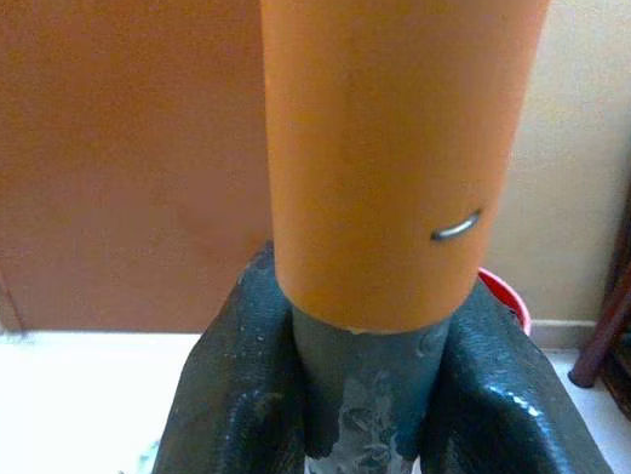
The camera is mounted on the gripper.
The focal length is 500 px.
Q: How much more remote from the camera is the surface at x=595, y=67 than the surface at x=494, y=330? Round it.
A: 30 inches
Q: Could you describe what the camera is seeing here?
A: A large orange cylinder fills the middle of the view, with dark, shiny gripper fingers around its lower end. Behind it are a brown panel, a cream wall and a pale floor. Part of something red or pink peeks out behind the right finger, and a dark reddish leg stands at the right edge.
Q: Is distance camera to the surface at x=6, y=211 smaller than 30 inches? Write 1 for yes and 0 for no.
A: 0
Q: please estimate depth for the surface at x=429, y=158
Round it.
A: 2 inches
Q: Distance from camera to the surface at x=602, y=245 minus distance to the spot at x=401, y=120: what is it? Round it.
A: 38 inches
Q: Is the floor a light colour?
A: Yes, it is.
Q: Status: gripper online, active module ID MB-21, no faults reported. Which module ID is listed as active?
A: The active module ID is MB-21.
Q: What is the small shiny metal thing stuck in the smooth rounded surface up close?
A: It looks like a metal staple or a short piece of wire.
